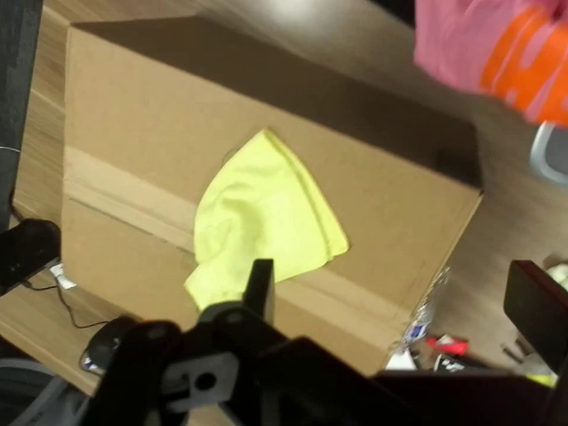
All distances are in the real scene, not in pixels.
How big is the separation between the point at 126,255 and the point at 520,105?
0.504 meters

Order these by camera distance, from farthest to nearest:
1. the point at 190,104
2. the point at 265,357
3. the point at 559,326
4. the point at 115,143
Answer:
the point at 115,143 → the point at 190,104 → the point at 559,326 → the point at 265,357

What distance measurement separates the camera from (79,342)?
1.226 m

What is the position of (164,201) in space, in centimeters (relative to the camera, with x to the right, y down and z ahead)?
(-14.4, -1.4, 53.4)

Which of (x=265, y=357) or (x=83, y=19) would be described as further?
(x=83, y=19)

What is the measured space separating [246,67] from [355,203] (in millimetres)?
222

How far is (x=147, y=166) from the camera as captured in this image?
1.709 ft

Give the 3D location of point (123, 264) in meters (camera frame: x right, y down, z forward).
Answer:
(-0.218, 0.070, 0.608)

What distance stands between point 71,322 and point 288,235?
3.127 ft

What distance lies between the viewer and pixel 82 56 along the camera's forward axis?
0.488 metres

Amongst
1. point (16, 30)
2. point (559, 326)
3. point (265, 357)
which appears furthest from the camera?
point (16, 30)

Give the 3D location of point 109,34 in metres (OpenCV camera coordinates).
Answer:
(-0.190, -0.196, 0.489)

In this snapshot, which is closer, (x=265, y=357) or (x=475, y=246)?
(x=265, y=357)

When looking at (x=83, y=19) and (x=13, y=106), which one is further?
(x=13, y=106)

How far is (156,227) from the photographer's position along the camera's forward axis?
0.557 m

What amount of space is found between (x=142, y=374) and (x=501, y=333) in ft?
2.644

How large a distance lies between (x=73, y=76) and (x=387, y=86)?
1.384 ft

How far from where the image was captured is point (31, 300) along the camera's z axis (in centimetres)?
121.6

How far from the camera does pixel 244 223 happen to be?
1.540ft

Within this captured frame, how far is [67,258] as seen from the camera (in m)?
0.644

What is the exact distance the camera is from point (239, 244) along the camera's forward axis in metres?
0.473

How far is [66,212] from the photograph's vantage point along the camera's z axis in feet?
1.978

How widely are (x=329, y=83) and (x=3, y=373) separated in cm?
209.7
